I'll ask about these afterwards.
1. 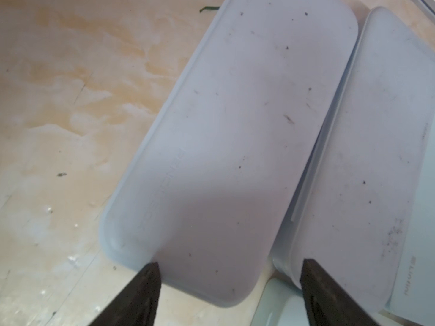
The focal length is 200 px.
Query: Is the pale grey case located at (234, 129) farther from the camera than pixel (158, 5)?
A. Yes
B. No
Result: B
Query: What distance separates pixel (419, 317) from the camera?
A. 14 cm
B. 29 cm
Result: A
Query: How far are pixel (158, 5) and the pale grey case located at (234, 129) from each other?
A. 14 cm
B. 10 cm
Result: B
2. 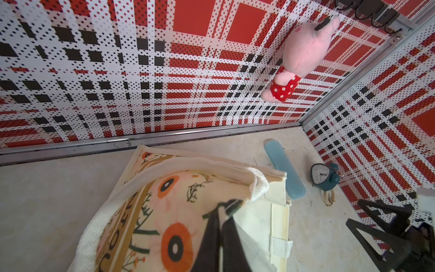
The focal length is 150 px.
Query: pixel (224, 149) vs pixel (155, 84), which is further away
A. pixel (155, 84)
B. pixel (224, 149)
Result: B
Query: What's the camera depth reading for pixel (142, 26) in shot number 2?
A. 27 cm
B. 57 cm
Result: A
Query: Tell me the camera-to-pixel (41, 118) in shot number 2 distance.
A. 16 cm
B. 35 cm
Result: B
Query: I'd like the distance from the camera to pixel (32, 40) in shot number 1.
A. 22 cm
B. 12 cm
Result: B
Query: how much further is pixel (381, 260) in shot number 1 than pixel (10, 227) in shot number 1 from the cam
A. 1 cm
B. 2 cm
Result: B
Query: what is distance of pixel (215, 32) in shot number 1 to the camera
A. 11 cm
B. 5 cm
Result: A
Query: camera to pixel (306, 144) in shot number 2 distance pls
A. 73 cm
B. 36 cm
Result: A
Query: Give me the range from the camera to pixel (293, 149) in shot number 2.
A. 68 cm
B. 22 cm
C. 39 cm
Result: A
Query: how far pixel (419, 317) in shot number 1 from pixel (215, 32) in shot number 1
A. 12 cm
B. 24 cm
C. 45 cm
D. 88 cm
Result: B
